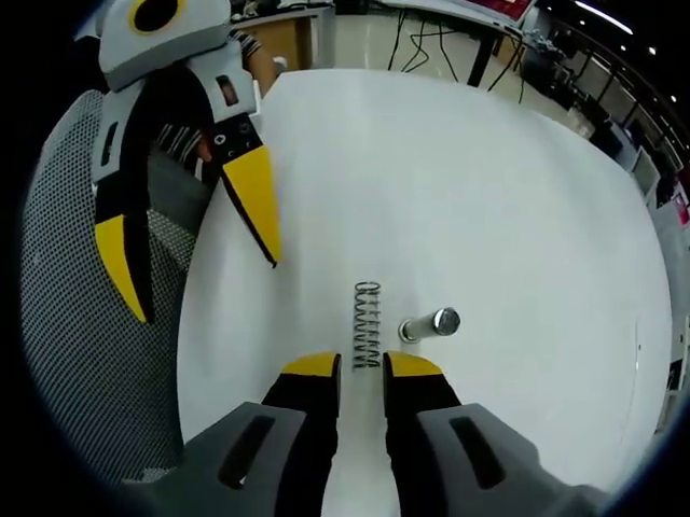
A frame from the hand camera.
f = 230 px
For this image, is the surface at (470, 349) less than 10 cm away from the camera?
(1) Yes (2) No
2
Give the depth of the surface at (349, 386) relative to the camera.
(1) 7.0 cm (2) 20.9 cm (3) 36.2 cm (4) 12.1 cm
4
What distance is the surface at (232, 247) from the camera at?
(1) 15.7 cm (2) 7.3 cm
1
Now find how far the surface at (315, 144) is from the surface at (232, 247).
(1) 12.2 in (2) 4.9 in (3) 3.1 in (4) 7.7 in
2
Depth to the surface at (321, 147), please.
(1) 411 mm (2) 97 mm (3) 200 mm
3
